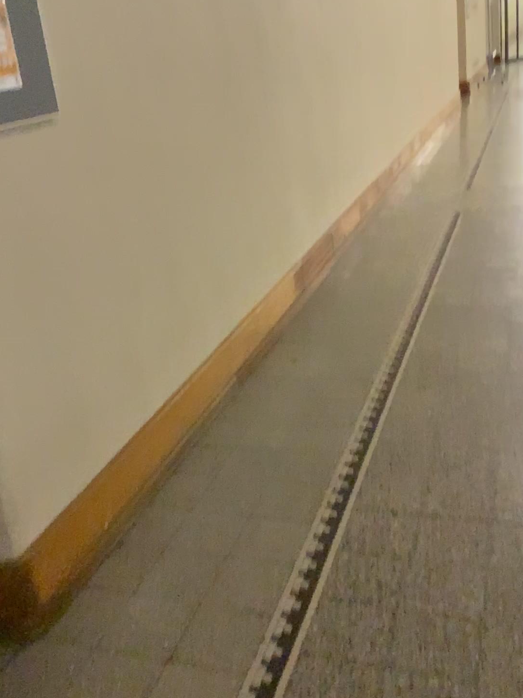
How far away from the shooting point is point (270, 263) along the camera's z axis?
385 centimetres

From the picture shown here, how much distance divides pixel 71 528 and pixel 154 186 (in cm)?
118

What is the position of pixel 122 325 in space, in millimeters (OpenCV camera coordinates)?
(-441, -76, 2416)

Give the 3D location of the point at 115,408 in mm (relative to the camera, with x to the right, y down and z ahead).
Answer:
(-458, 185, 2392)

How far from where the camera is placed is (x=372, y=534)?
2273 millimetres

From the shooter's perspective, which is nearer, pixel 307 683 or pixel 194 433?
pixel 307 683

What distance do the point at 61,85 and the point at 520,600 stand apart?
71.0 inches

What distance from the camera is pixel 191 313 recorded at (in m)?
2.96

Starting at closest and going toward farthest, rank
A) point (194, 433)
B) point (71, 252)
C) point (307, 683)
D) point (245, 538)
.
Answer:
point (307, 683) → point (71, 252) → point (245, 538) → point (194, 433)

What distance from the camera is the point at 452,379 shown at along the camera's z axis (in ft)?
10.5

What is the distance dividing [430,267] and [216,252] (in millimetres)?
1935

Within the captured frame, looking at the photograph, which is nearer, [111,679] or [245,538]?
[111,679]

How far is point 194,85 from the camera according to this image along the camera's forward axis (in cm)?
293

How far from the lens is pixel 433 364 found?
3.37m

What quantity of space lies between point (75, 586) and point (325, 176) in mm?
3354

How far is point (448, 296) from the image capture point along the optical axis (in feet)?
13.7

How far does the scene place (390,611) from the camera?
6.45 ft

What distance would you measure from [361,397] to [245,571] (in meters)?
1.15

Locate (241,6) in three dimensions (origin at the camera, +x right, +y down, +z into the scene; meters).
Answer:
(-0.09, -1.53, 3.37)

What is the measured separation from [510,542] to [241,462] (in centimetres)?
96

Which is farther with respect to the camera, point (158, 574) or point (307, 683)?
point (158, 574)

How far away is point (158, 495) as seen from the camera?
259cm

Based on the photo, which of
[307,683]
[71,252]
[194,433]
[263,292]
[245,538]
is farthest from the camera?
[263,292]
